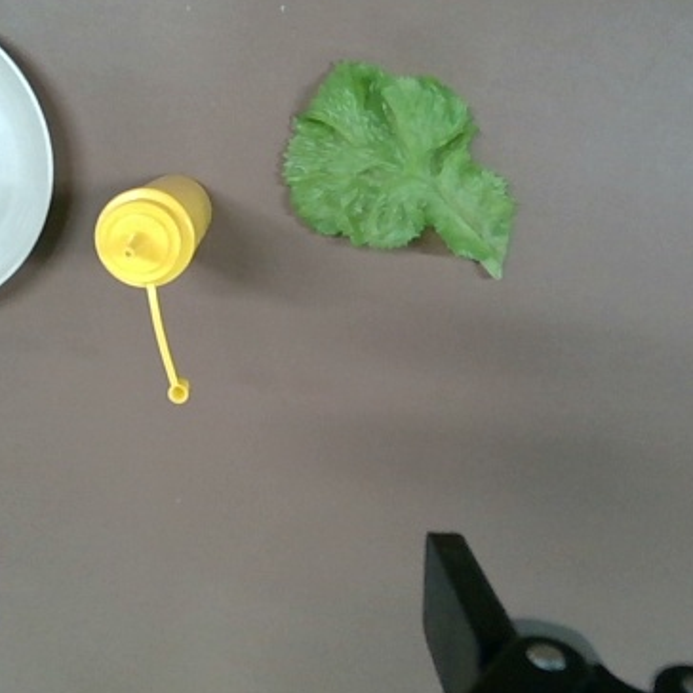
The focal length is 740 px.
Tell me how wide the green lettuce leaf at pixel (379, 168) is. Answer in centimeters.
roughly 14.3 cm
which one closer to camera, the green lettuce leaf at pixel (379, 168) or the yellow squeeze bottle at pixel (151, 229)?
Closer: the yellow squeeze bottle
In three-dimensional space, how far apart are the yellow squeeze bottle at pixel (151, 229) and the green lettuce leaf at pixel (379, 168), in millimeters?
My estimate is 187 mm.
